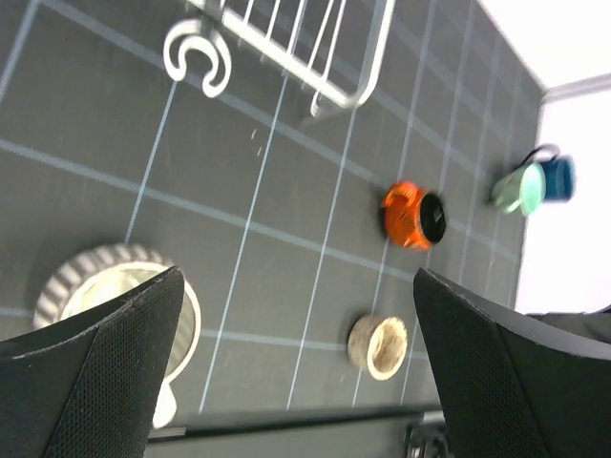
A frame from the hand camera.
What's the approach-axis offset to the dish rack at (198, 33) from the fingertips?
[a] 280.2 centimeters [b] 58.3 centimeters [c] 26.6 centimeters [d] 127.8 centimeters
c
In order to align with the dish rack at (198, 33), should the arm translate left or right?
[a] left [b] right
a
